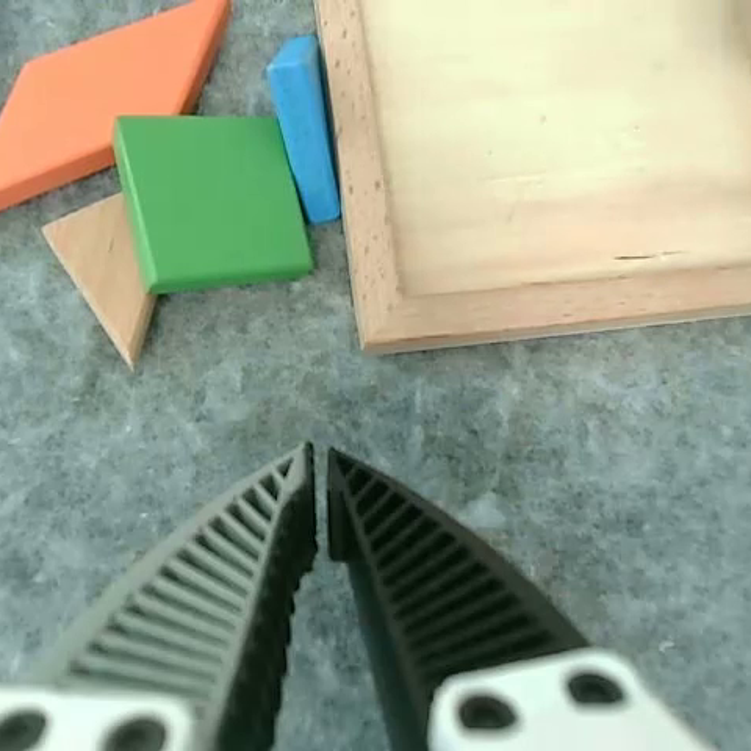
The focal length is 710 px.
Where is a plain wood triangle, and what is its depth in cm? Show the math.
Location: (107, 274)
Edge pixels: (80, 210), (141, 347)
Span in the image = √((141 - 80)² + (347 - 210)²) = 150 px
Physical span ≈ 3.3 cm
Distance = focal length · physical span / span in the image = 710 · 3.3 / 150 = 15.6 cm
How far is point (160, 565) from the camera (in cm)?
9.8
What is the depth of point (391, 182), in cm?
16.5
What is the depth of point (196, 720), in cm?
7.5
